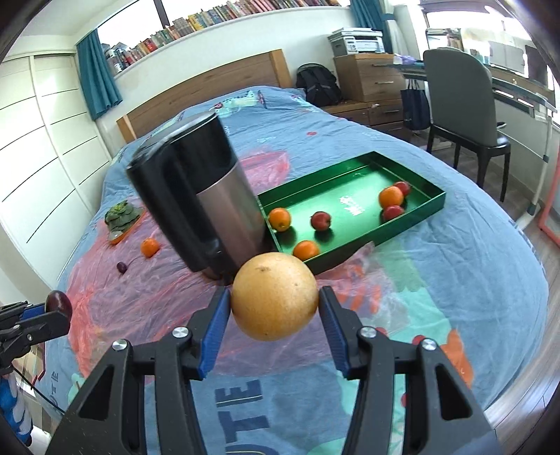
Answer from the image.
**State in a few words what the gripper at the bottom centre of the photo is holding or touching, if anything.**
A large round yellow-orange fruit

**How far into the scene is the large yellow-orange fruit near (275, 296), counting from the camera? I need it in centimetres. Format: JSON**
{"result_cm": 10.3}

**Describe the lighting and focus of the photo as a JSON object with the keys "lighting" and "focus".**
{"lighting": "bright indoor daylight", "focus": "mostly sharp"}

**From the camera's point of view, which is nearer: the surface at (324, 310) or the surface at (422, 99)? Format: JSON**
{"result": "surface at (324, 310)"}

**Compute the depth of the surface at (141, 79) in camera coordinates. I need it in centimetres. Format: JSON**
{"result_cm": 122.9}

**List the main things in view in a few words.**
Bed, fruit, vegetables, green box, books, chair, desk, backpack, robot grippers

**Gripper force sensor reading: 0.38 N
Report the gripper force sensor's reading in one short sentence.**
The gripper force sensor reads 0.38 N.

